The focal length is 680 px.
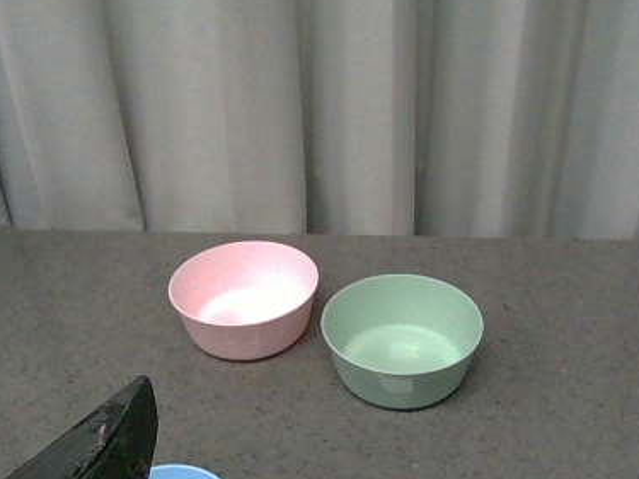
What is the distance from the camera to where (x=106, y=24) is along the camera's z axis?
65.1 centimetres

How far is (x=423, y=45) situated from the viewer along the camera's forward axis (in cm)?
64.1

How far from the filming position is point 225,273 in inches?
24.21

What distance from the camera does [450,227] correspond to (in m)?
0.74

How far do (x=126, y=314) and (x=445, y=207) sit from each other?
0.34 meters

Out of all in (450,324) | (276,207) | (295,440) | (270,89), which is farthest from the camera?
(276,207)

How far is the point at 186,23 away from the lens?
0.62 metres

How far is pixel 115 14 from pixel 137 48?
35 millimetres

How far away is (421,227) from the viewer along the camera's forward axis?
0.75 meters

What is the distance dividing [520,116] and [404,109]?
0.11m

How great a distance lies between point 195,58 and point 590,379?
0.45 metres

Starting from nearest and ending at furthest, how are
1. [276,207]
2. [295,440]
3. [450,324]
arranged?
[295,440] < [450,324] < [276,207]

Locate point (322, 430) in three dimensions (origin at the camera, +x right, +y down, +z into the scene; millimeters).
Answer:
(3, 134, 475)

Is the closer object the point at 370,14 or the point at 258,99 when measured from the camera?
the point at 370,14

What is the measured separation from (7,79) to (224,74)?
208mm

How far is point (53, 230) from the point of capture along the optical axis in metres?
0.75

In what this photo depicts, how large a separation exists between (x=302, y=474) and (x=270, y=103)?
35.8 cm

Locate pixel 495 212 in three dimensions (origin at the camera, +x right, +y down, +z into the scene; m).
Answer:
(0.185, -0.029, 0.704)

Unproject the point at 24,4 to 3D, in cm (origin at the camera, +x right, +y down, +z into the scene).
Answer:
(-25.7, -20.6, 61.0)

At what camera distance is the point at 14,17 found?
24.25 inches

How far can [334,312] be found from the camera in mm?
535

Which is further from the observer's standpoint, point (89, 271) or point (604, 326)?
point (89, 271)

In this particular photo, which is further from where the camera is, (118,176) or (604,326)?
(118,176)
